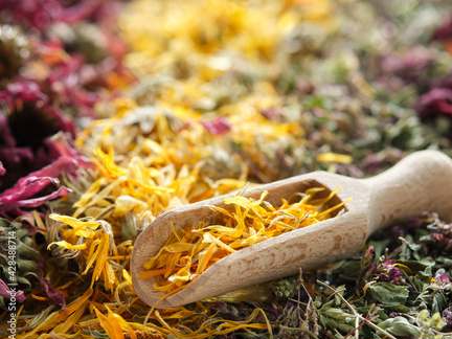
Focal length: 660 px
the pile of yellow petals at <232, 233> depth ... 165 millimetres
extra depth of the surface at <210, 159> over the surface at <253, 270> ... 44 millimetres
the wooden scoop observed depth ... 166 millimetres
the surface at <242, 170> camera distance ... 208 millimetres
